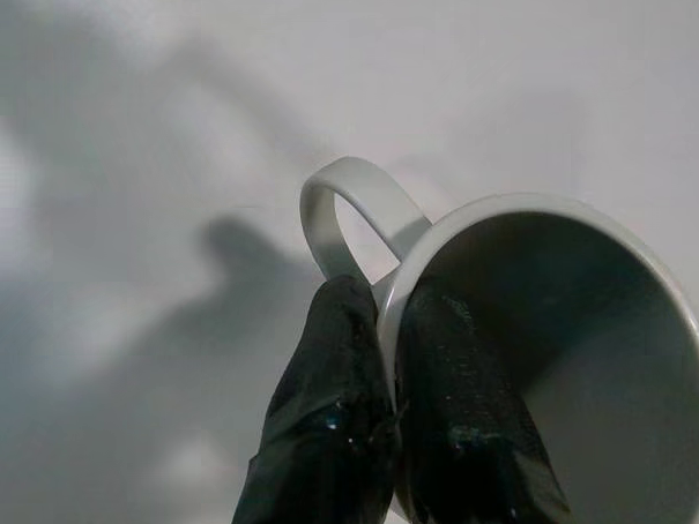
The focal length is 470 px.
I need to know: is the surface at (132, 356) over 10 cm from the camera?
Yes.
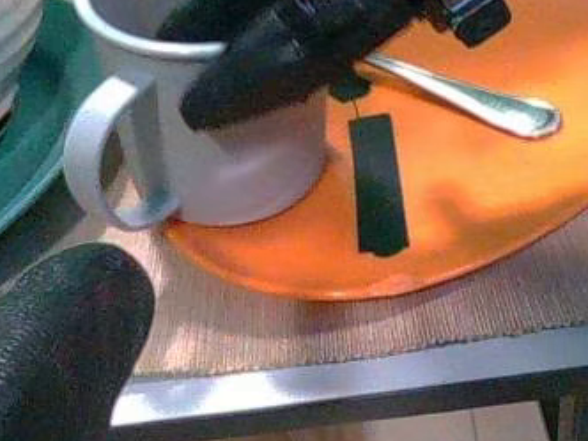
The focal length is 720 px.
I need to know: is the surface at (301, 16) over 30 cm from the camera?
No.
